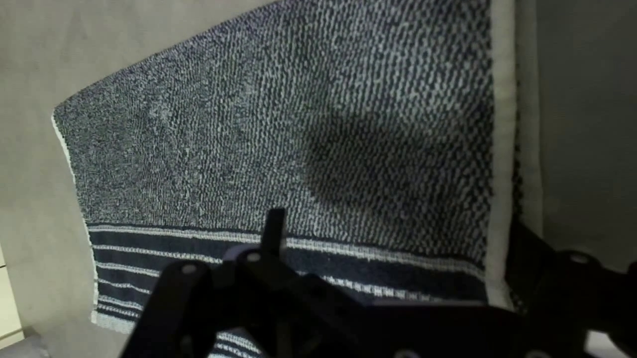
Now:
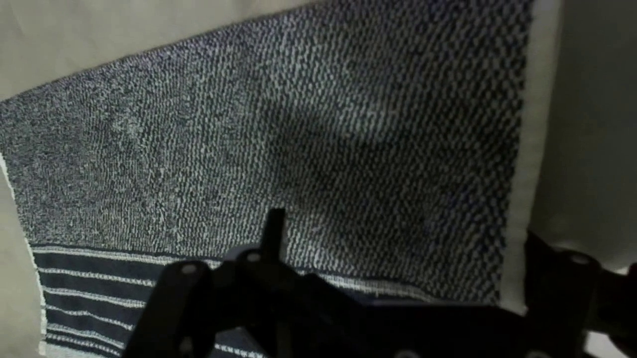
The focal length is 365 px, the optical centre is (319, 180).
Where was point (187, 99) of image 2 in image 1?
[206, 83]
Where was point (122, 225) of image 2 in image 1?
[156, 203]
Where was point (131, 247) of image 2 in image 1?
[164, 223]
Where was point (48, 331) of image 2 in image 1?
[99, 302]
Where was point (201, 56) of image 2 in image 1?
[216, 43]
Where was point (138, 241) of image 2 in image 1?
[169, 216]
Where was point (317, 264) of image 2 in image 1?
[316, 232]
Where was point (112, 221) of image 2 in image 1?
[149, 199]
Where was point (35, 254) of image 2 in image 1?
[90, 233]
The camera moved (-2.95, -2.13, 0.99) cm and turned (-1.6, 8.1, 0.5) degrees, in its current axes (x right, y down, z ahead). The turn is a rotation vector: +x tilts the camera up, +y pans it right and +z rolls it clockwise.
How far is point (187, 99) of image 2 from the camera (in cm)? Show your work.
In image 1: (206, 83)
Lens distortion: small
With the camera's turn undone = (206, 83) rotated by (1.6, -8.1, -0.5) degrees = (144, 67)
Shift in x = 144 - 187 = -43 px
Pixels from centre = 144 - 319 = -175 px
Depth = (focal length * move right - pixels from centre * move ahead) / shift = (365 * (-2.95) - (-175) * 0.99) / (-43) = (-1076.75 - (-173.25)) / (-43) = -903.5 / (-43) = 21.0 cm
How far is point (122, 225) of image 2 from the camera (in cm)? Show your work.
In image 1: (156, 203)
Lens distortion: small
With the camera's turn undone = (156, 203) rotated by (1.6, -8.1, -0.5) degrees = (90, 196)
Shift in x = 90 - 122 = -32 px
Pixels from centre = 90 - 319 = -229 px
Depth = (focal length * move right - pixels from centre * move ahead) / shift = (365 * (-2.95) - (-229) * 0.99) / (-32) = (-1076.75 - (-226.71)) / (-32) = -850.04 / (-32) = 26.6 cm
